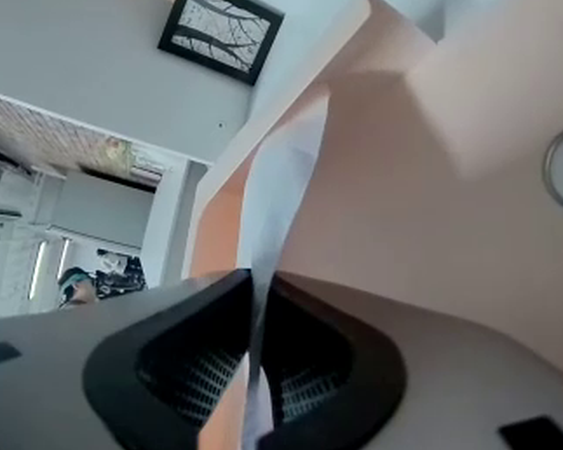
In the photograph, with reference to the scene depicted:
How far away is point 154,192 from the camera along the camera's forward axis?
2.292 metres

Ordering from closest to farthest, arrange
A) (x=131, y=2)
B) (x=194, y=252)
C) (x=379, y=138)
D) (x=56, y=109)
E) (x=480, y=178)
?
(x=480, y=178) < (x=379, y=138) < (x=194, y=252) < (x=56, y=109) < (x=131, y=2)

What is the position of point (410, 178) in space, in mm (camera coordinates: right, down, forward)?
(65, -20, 125)

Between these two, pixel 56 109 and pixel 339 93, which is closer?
pixel 339 93

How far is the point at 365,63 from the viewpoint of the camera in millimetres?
109

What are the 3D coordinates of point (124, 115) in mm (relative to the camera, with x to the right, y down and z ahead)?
(-194, -125, 268)

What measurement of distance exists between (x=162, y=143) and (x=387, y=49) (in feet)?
0.918

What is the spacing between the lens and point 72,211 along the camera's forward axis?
1975 mm

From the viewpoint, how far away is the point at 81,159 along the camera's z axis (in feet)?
5.589

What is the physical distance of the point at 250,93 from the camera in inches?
14.27

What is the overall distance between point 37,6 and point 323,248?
1.534 ft

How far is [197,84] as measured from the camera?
31.9 centimetres

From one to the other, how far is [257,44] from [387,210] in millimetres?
323

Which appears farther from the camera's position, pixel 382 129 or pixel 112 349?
pixel 382 129

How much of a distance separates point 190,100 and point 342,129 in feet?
0.812

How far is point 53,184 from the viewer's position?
7.765 ft

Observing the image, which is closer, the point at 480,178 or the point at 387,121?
the point at 480,178

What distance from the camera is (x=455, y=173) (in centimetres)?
10.5

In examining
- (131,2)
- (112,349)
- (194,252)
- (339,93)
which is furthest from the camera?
(131,2)

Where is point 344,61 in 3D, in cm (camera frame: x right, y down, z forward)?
(3.0, -7.1, 10.1)

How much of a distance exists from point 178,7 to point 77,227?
8.013 ft

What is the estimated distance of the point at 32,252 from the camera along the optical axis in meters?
3.500

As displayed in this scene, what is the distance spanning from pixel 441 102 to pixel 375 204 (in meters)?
0.064
